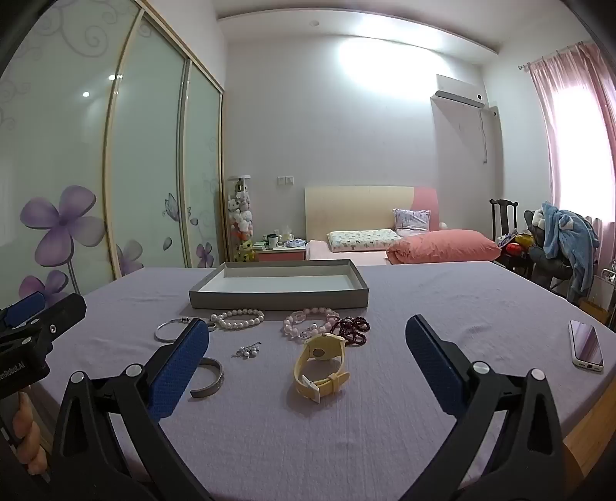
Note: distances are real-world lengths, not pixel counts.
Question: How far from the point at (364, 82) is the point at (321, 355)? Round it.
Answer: Just about 9 feet.

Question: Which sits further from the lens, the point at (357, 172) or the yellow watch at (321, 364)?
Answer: The point at (357, 172), it's more distant.

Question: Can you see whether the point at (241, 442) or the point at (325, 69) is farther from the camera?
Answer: The more distant is the point at (325, 69).

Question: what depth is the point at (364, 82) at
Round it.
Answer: Approximately 7 feet.

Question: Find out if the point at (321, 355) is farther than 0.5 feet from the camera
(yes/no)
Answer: Yes.

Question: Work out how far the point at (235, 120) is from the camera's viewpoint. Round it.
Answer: That's 7 feet.

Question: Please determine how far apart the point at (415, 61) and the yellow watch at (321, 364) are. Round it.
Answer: It's about 11 feet.

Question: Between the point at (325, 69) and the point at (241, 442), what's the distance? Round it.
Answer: 10 feet or so.

